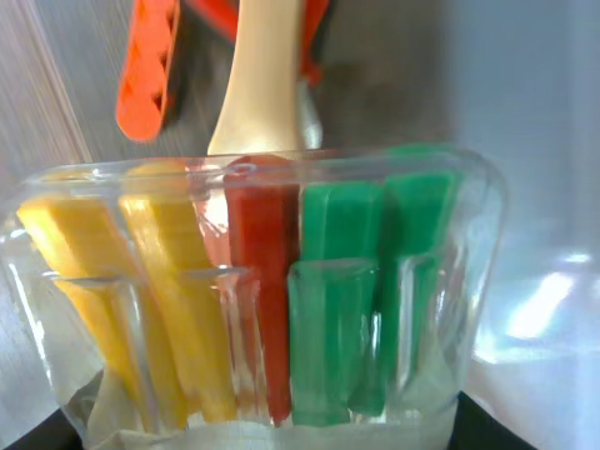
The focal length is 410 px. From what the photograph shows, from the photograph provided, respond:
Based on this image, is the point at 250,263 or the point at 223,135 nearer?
the point at 250,263

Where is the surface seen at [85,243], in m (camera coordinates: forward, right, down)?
(0.058, -0.032, 0.003)

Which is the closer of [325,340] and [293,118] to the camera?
[325,340]

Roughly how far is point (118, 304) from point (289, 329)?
2.7 centimetres

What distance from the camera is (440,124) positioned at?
16.6cm

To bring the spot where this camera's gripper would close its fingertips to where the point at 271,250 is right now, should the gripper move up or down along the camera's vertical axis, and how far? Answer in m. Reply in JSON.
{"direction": "up", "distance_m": 0.031}

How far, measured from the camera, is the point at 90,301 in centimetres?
6.0

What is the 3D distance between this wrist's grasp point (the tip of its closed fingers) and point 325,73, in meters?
0.119

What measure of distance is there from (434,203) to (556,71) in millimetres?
133

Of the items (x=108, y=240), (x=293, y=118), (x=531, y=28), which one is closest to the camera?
(x=108, y=240)

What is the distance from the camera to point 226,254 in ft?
0.195

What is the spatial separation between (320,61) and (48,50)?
0.120 meters

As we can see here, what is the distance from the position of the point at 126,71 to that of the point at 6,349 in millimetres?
192

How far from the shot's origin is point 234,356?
0.063 m

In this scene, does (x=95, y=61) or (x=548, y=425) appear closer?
(x=95, y=61)

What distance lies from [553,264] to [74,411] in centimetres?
18.6

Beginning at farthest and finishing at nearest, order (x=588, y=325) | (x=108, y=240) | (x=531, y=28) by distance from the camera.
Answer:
1. (x=588, y=325)
2. (x=531, y=28)
3. (x=108, y=240)

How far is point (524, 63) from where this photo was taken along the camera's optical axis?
0.515 feet

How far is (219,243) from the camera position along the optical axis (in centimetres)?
5.9

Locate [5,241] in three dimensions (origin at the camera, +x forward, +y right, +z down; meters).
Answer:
(0.198, -0.154, 0.009)

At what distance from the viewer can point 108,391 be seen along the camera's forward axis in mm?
64

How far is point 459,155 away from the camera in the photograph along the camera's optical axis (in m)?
0.167

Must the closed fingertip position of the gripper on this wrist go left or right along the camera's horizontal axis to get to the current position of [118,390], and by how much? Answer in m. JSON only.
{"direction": "left", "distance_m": 0.021}

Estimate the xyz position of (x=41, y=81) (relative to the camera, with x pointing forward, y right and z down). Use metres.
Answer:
(0.173, -0.118, -0.065)

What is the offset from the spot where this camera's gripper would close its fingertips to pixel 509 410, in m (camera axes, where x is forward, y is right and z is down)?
(0.112, 0.111, 0.056)

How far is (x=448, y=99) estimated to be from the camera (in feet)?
0.534

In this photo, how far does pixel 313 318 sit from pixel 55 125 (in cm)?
17.6
